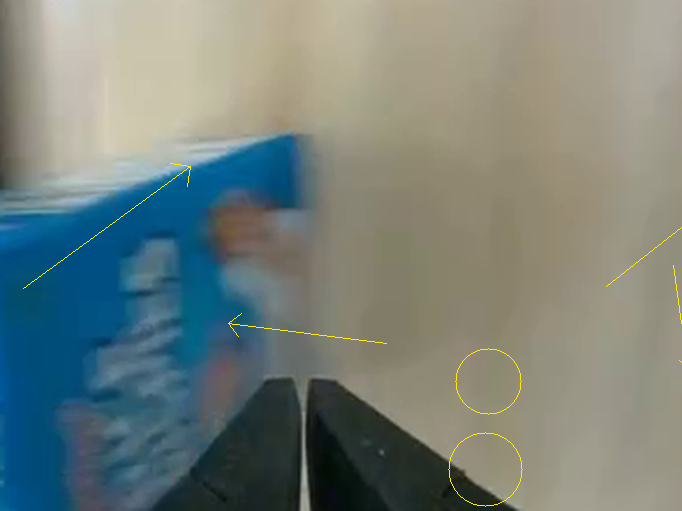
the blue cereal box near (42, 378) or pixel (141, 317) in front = blue cereal box near (42, 378)
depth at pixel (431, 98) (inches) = 7.4
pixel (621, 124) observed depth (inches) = 7.0
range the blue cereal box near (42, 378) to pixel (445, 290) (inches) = 4.4
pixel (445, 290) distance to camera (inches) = 7.8
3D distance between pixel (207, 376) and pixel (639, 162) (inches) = 4.2
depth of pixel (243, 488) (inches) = 2.8
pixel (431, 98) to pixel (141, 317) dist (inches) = 3.6
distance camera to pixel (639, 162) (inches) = 7.0
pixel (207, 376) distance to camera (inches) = 6.5
